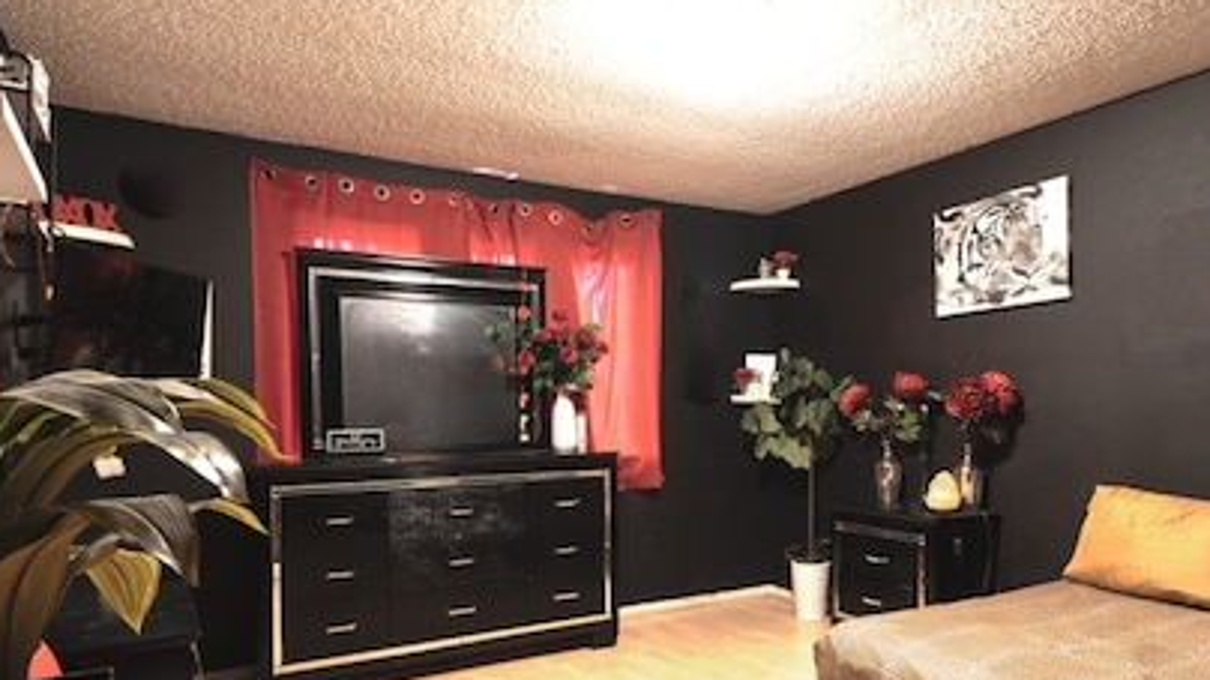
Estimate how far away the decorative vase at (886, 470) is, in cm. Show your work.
Edge pixels: (888, 437), (888, 511)
Real size ≈ 39.1 cm
Apparent size = 511 − 437 = 74 px
Focal length ≈ 770 px
Depth = focal length × real size / apparent size = 770 × 39.1 / 74 = 406.9 cm
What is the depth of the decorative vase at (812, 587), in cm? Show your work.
Edge pixels: (810, 560), (809, 623)
Real size ≈ 37.3 cm
Apparent size = √((810 − 809)² + (623 − 560)²) = 63 px
Depth = focal length × real size / apparent size = 770 × 37.3 / 63 = 455.9 cm
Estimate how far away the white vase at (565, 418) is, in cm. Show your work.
Edge pixels: (567, 392), (567, 454)
Real size ≈ 33.1 cm
Apparent size = 454 − 392 = 62 px
Depth = focal length × real size / apparent size = 770 × 33.1 / 62 = 411.1 cm
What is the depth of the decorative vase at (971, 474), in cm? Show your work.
Edge pixels: (971, 440), (971, 509)
Real size ≈ 33.8 cm
Apparent size = 509 − 440 = 69 px
Depth = focal length × real size / apparent size = 770 × 33.8 / 69 = 377.2 cm
